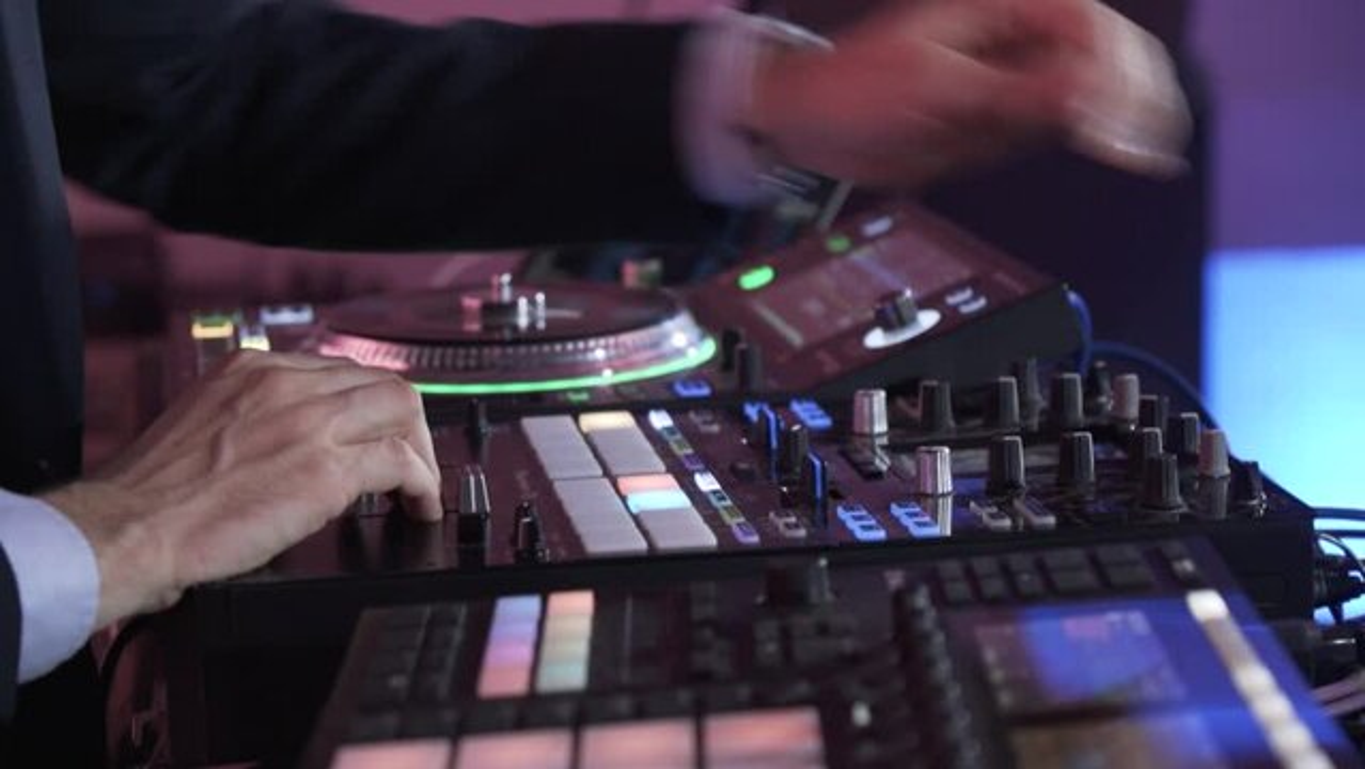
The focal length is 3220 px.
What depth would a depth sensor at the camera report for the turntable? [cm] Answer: 154
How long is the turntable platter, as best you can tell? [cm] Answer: 19
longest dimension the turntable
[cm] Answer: 42
